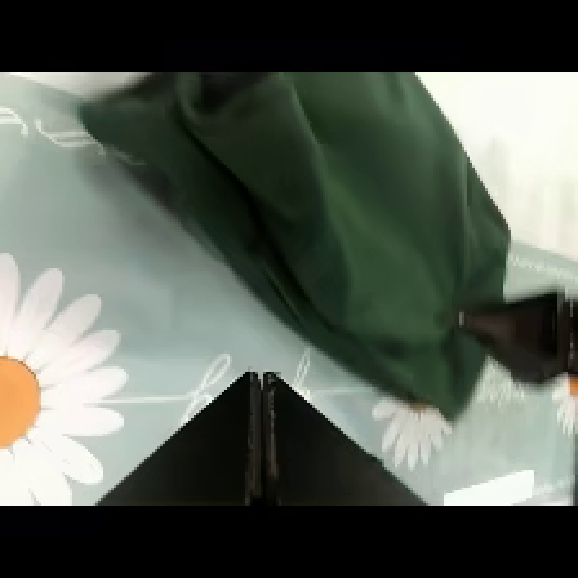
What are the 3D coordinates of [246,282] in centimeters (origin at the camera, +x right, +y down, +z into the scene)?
(-1.2, -0.9, 33.6)

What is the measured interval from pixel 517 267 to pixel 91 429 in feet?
1.385

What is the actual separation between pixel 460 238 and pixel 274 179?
0.209 meters

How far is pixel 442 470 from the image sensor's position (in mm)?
480

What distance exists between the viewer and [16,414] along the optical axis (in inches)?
9.87

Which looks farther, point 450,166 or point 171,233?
point 450,166

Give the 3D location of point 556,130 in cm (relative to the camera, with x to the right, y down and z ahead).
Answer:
(28.0, -16.5, 60.5)

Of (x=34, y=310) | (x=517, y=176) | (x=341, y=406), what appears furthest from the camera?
(x=517, y=176)

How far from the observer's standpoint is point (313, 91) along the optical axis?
0.362 m

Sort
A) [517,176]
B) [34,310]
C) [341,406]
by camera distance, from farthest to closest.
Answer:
1. [517,176]
2. [341,406]
3. [34,310]

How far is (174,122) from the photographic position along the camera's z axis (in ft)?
0.963

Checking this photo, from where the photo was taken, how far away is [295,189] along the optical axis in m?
0.328

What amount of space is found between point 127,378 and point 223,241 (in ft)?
0.282

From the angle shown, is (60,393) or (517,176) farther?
(517,176)

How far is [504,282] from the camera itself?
0.540m

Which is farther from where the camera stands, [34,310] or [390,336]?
[390,336]

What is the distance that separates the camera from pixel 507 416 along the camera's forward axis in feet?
1.819

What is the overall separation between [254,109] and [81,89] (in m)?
0.086

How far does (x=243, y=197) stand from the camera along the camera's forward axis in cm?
32.9

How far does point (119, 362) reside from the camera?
0.284 metres

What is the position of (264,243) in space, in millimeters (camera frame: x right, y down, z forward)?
(-3, -30, 341)

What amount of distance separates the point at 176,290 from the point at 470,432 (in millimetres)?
315

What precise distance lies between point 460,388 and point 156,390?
0.936 ft
